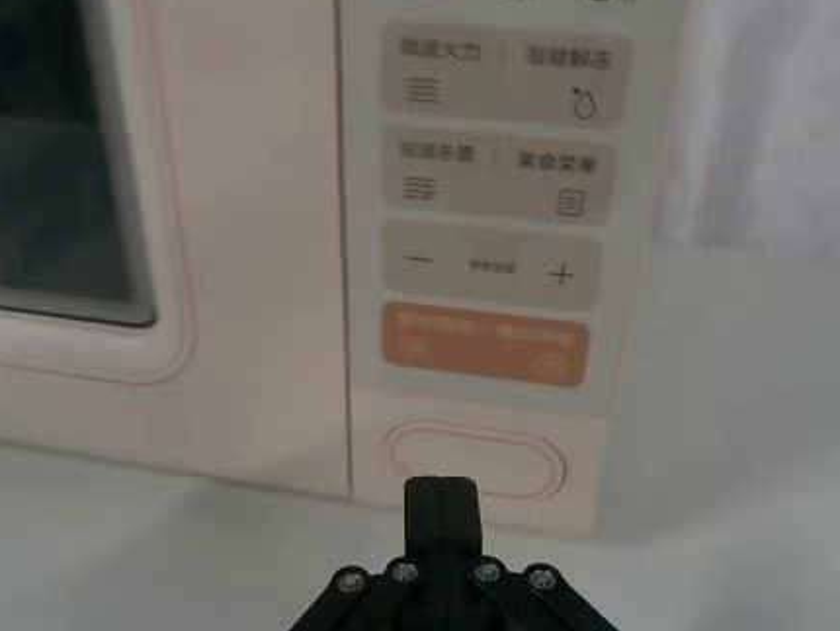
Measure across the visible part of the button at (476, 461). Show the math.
True size ≈ 5.6 cm
Edges: (387, 448), (564, 475)
Size in pixels = √((564 - 387)² + (475 - 448)²) = 179 px
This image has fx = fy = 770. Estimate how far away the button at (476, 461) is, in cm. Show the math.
Distance = focal length · true size / size in pixels = 770 · 5.6 / 179 = 24.1 cm
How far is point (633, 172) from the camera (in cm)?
18.6
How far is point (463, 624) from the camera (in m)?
0.129
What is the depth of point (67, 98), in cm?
21.2
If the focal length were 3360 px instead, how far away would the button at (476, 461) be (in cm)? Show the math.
Distance = focal length · true size / size in pixels = 3360 · 5.6 / 179 = 105.1 cm
